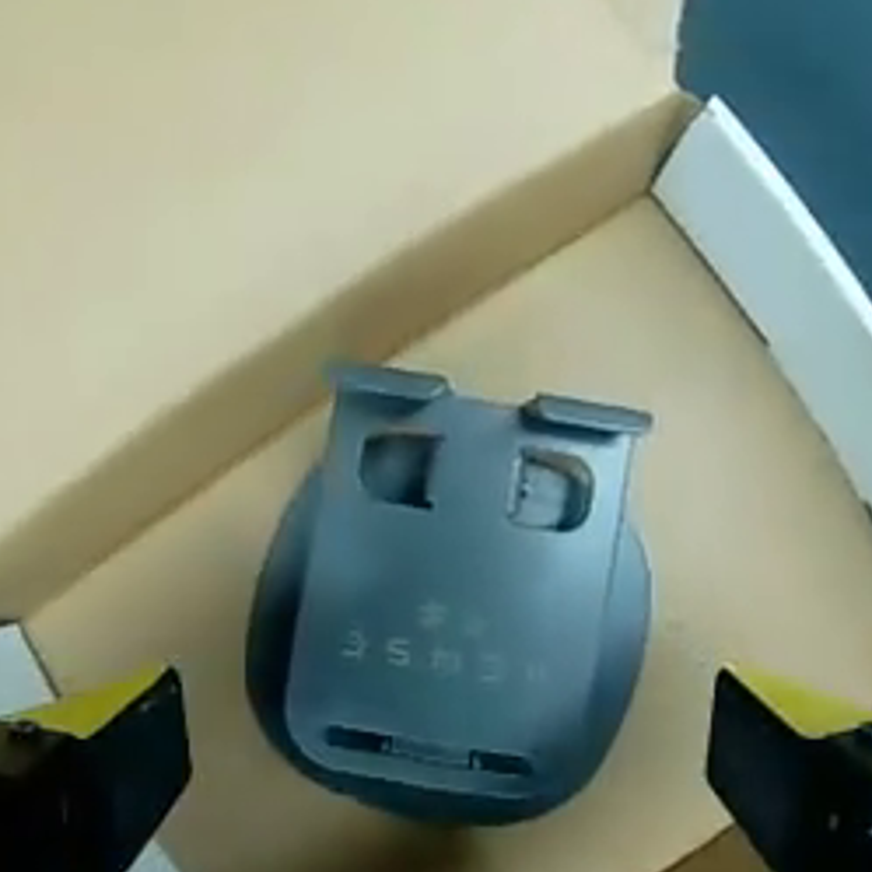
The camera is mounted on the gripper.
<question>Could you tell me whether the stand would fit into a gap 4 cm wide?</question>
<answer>No.</answer>
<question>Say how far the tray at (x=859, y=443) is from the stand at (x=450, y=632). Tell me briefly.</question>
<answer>About 10.3 cm.</answer>
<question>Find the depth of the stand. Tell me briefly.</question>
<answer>14.5 cm.</answer>
